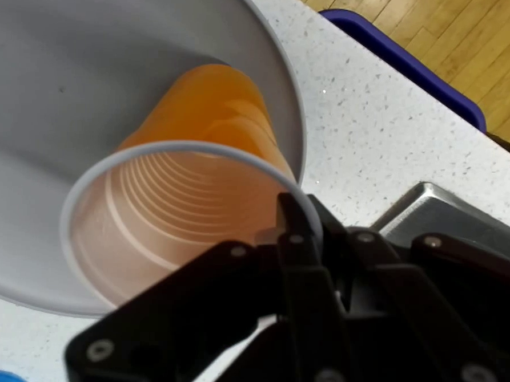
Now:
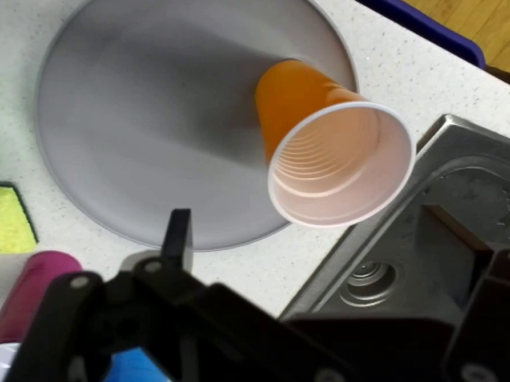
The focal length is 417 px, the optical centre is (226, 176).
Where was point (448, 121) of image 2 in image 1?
[427, 191]
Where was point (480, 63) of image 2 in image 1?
[480, 126]
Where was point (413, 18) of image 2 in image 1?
[412, 68]
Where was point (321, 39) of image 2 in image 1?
[257, 54]
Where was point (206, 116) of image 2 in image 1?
[96, 137]
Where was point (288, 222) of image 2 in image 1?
hidden
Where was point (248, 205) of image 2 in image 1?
hidden
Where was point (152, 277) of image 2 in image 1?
on the gripper
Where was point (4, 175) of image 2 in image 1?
out of view
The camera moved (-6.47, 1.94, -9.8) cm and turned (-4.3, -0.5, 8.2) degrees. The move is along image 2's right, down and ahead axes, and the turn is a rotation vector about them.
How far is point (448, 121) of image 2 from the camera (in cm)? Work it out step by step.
In image 1: (427, 191)
Lens distortion: small
Corrected for the turn = (427, 191) rotated by (4.3, 0.5, -8.2) degrees = (430, 130)
Parallax in x = 430 - 448 = -18 px
Pixels from centre = 430 - 226 = 204 px
Depth = (focal length * move right - pixels from centre * move ahead) / parallax = (417 * (-6.47) - 204 * (-9.8)) / (-18) = (-2697.99 - (-1999.2)) / (-18) = -698.79 / (-18) = 38.8 cm
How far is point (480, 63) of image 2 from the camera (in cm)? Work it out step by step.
In image 1: (480, 126)
Lens distortion: small
Corrected for the turn = (480, 126) rotated by (4.3, 0.5, -8.2) degrees = (477, 57)
Parallax in y = 57 - 63 = -6 px, too small to triangulate
Estimated depth ~ 77.1 cm
